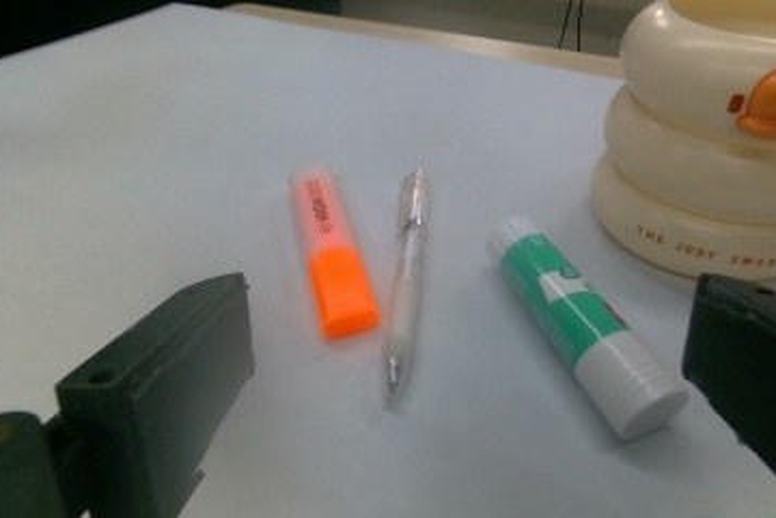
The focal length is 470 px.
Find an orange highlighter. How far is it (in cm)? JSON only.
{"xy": [343, 292], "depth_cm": 19.2}
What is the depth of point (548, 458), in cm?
15.1
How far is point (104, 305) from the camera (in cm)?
21.1
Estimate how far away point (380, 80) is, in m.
0.38
